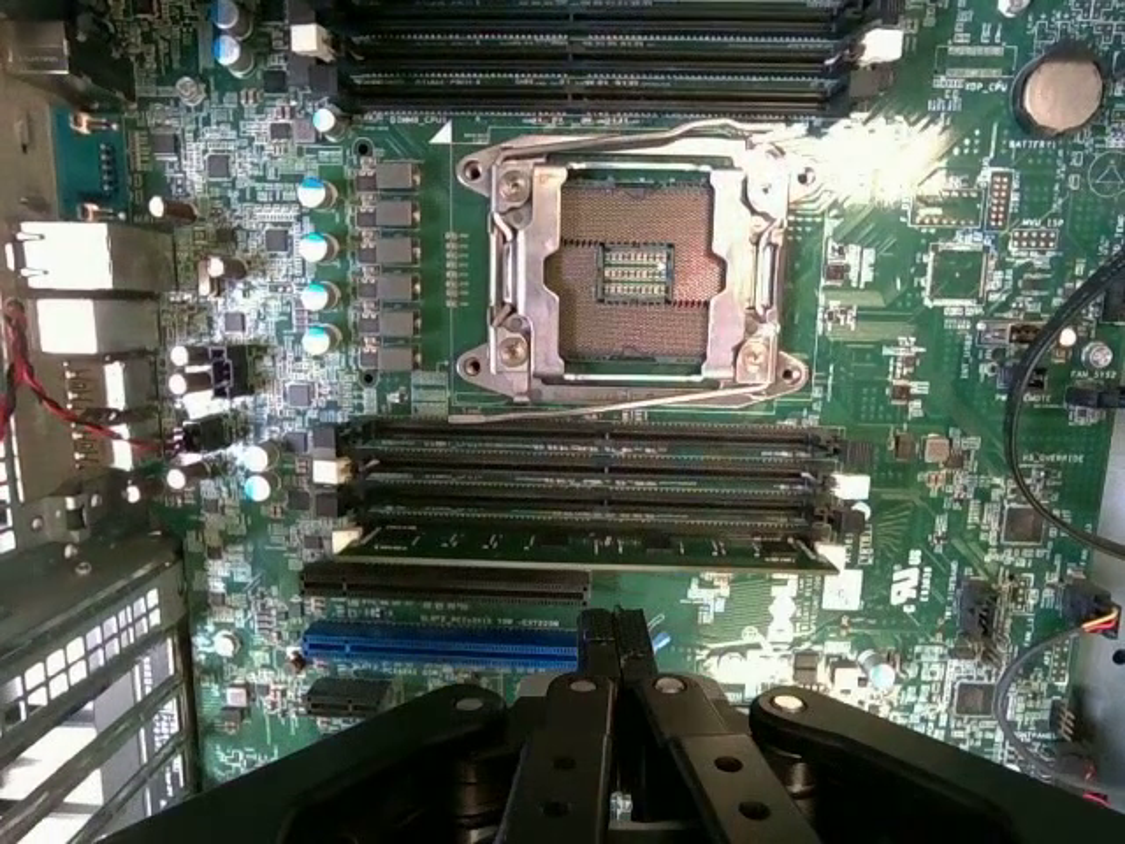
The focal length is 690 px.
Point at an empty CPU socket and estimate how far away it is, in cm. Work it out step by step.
Position in the image: (631, 264)
Edges: (492, 264), (783, 267)
Span in pixels = √((783 − 492)² + (267 − 264)²) = 291 px
True span ≈ 8.2 cm
Distance = focal length × true span / span in pixels = 690 × 8.2 / 291 = 19.4 cm
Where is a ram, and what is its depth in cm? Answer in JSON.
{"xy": [589, 547], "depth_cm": 19.7}
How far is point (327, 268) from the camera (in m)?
0.204
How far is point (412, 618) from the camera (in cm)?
22.3
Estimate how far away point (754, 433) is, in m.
0.203
